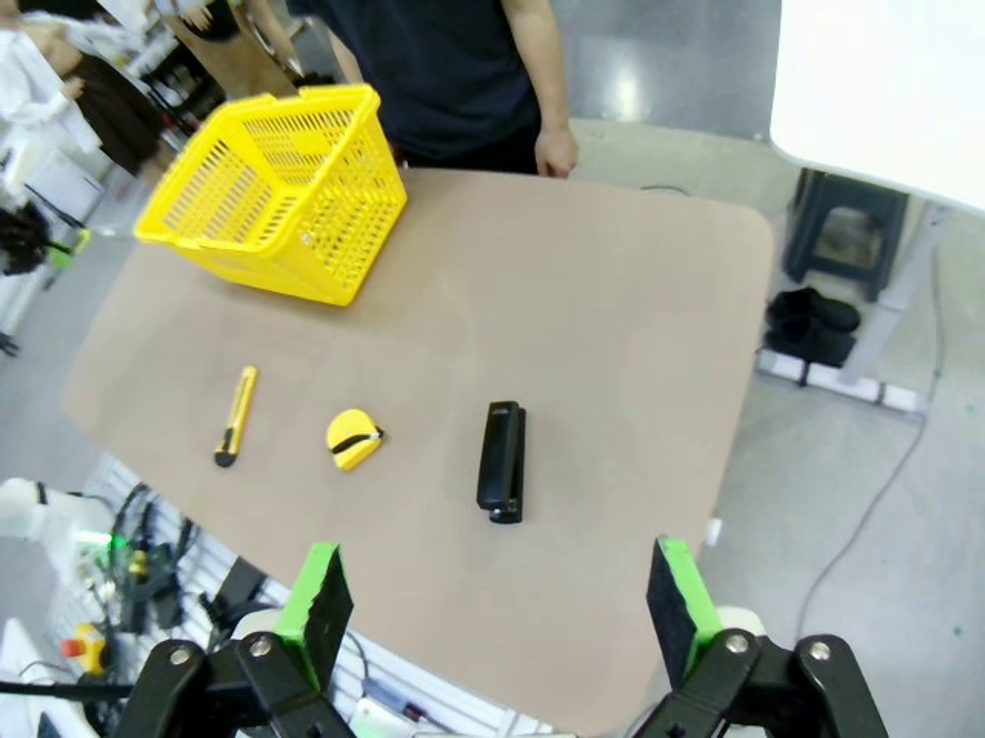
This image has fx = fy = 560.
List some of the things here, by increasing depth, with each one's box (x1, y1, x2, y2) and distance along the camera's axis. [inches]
black stapler: [477, 401, 526, 524]; 20.5 in
white table: [771, 0, 985, 398]; 23.8 in
yellow tape measure: [326, 409, 385, 470]; 24.1 in
yellow utility knife: [214, 366, 259, 467]; 26.9 in
yellow plastic basket: [135, 85, 406, 306]; 29.4 in
gray plastic stool: [783, 169, 908, 301]; 45.8 in
black shoe: [766, 288, 860, 332]; 51.8 in
black shoe: [765, 317, 856, 367]; 52.5 in

